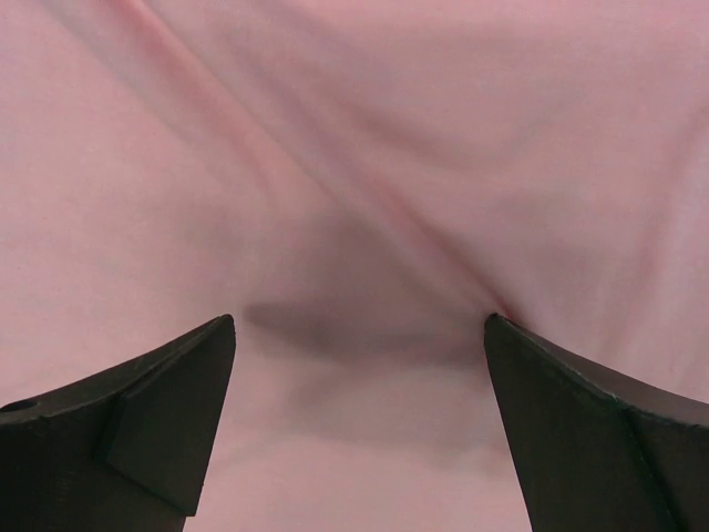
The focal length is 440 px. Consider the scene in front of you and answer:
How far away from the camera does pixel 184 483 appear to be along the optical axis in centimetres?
10.7

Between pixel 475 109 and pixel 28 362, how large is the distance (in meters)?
0.201

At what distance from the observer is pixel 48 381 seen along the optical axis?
0.183m

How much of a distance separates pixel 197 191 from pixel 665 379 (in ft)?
0.567

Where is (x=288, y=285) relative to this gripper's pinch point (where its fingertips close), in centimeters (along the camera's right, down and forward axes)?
(-2.5, -1.3, 0.5)

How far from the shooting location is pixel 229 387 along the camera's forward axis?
172mm

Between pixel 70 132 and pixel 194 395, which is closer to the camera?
pixel 194 395

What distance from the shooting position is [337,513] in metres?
0.187

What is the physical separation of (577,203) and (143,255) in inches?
5.85

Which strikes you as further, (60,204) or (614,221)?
(60,204)

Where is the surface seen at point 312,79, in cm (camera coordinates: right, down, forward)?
(-1.5, -5.8, 13.1)

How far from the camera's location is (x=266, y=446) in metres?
0.180

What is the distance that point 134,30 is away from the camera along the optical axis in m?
0.133

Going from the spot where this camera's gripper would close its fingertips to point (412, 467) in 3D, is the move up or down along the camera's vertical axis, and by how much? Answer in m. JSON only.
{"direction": "down", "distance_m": 0.060}

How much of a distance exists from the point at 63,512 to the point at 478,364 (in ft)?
0.408

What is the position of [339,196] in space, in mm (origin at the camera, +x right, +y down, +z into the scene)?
(-8, -25, 142)

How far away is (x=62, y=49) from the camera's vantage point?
5.40 inches

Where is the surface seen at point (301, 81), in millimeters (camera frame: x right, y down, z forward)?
(-19, -58, 132)

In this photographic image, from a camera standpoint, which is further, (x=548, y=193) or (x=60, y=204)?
(x=60, y=204)

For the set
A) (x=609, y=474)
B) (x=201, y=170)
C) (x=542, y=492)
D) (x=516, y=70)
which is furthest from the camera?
(x=201, y=170)

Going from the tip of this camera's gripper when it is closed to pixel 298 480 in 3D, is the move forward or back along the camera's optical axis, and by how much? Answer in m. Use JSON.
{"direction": "forward", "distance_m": 0.034}

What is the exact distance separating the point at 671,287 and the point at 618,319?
1.9cm

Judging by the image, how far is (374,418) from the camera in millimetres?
168

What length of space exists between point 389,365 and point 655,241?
0.096 metres

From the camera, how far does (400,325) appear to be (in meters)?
0.154

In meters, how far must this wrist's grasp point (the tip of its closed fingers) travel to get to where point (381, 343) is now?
0.014

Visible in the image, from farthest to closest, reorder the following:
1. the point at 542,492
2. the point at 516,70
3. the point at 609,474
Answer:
the point at 516,70 → the point at 542,492 → the point at 609,474
